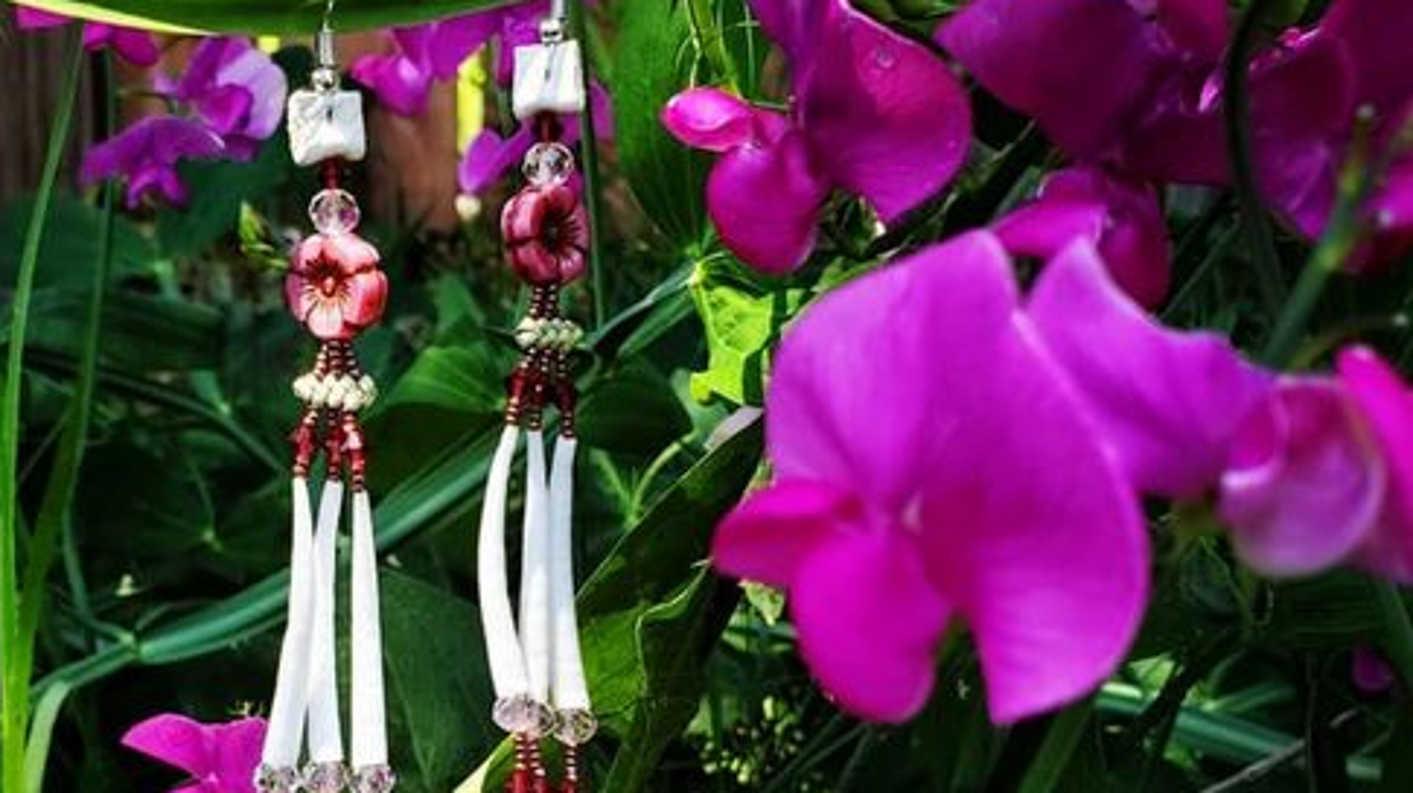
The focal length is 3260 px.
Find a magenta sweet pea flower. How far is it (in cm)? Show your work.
Position in the image: (942, 494)
Endpoints: (866, 278), (1012, 721)
Span in the image = √((1012 − 866)² + (721 − 278)²) = 466 px
Actual span ≈ 3.1 cm
Distance = focal length × actual span ÷ span in the image = 3260 × 3.1 ÷ 466 = 21.7 cm
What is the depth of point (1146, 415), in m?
0.211
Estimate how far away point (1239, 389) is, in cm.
20.8
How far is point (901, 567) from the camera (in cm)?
21.8
